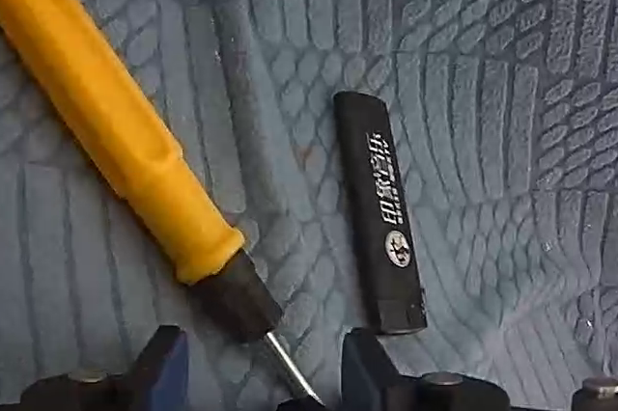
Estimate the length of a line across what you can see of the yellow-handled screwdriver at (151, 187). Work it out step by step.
Physical size ~ 1.7 cm
Edge pixels: (128, 204), (186, 164)
Size in the image = sqrt((186 - 128)**2 + (204 - 164)**2) = 70 px
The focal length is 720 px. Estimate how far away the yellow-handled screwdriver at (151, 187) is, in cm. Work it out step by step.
Distance = focal length * physical size / size in the image = 720 * 1.7 / 70 = 17.5 cm
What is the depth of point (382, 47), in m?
0.256
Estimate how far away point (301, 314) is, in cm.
20.1
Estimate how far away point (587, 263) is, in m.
0.310
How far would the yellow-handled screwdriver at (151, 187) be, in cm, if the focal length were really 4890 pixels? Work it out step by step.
Distance = focal length * physical size / size in the image = 4890 * 1.7 / 70 = 118.8 cm
